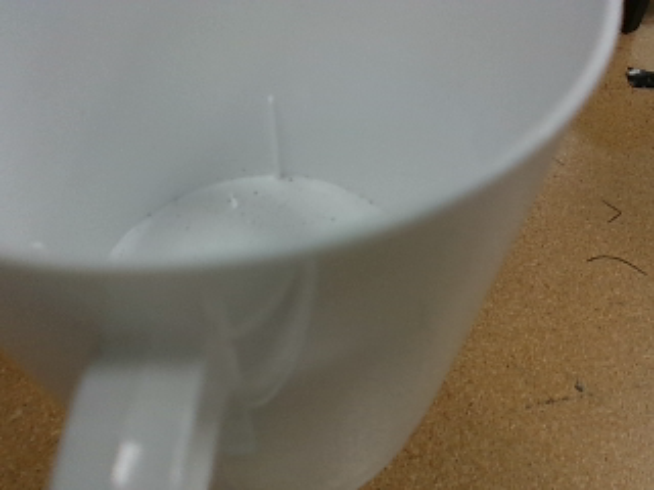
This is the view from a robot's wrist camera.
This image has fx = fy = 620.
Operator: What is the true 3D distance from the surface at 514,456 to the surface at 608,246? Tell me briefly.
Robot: I'd say 19.0 cm.
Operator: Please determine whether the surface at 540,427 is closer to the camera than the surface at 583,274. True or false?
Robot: true
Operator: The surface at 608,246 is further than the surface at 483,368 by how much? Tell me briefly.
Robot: Roughly 7.2 cm.
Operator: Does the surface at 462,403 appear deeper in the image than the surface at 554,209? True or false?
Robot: false
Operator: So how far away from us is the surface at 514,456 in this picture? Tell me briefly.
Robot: The camera is 35.1 cm from the surface at 514,456.
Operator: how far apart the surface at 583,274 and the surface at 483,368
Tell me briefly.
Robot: Looks like 11.3 cm.
